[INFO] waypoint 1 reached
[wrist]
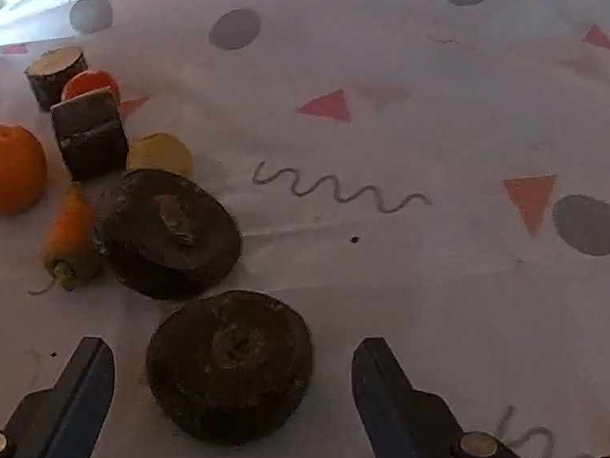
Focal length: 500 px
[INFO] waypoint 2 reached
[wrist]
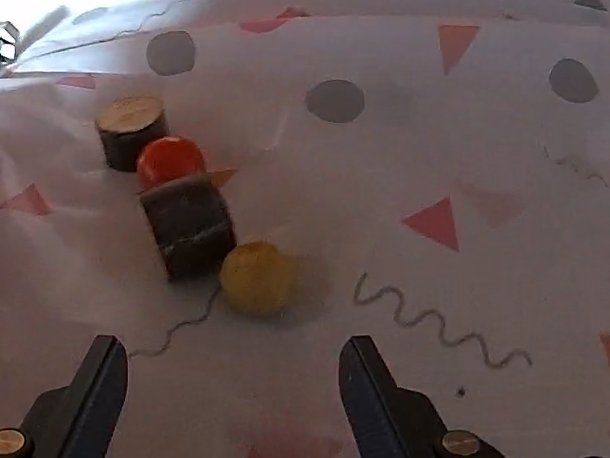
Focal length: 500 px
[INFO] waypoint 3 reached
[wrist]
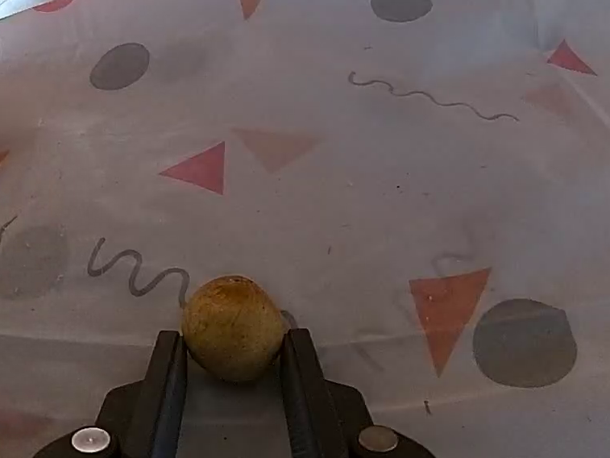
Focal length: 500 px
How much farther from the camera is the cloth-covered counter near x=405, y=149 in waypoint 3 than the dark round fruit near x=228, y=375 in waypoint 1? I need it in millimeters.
46 mm
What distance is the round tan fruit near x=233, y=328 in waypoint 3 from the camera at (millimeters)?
112 mm
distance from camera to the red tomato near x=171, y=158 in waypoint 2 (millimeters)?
206 mm
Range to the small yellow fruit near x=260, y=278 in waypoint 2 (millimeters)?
161 mm
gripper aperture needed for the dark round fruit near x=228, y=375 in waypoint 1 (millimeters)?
44 mm
